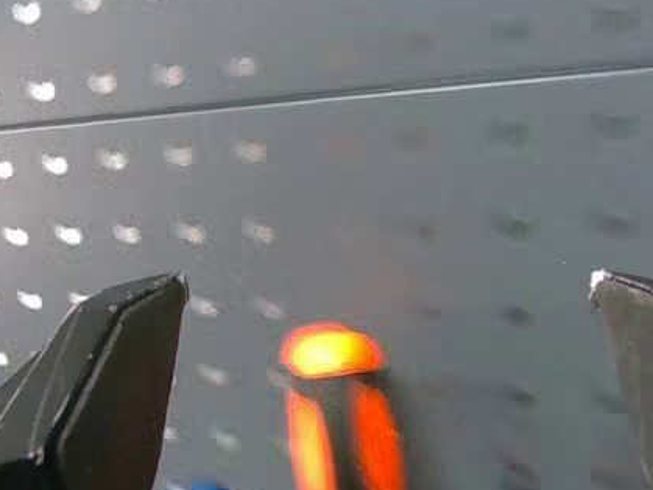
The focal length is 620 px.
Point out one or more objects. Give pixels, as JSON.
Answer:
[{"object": "orange-and-black handle", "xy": [337, 420]}]

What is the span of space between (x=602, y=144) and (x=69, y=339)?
152 mm

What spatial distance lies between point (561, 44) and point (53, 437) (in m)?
0.160

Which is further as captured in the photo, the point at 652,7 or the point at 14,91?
the point at 14,91

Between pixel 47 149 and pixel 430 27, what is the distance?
0.494ft

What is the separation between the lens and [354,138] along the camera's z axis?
196 millimetres

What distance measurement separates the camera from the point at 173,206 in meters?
0.225

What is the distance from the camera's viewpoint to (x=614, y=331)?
0.326 ft

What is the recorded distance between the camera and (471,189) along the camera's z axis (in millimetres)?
188

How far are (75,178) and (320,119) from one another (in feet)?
0.333

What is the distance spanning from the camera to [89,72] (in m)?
0.221

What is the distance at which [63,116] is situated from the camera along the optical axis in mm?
230

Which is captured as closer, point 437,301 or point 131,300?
point 131,300

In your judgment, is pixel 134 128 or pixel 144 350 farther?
pixel 134 128

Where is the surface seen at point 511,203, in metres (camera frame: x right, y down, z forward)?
(0.056, -0.013, 0.185)

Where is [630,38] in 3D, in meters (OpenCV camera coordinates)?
(0.082, -0.056, 0.163)

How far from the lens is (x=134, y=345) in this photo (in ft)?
0.267

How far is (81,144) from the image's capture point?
230 millimetres
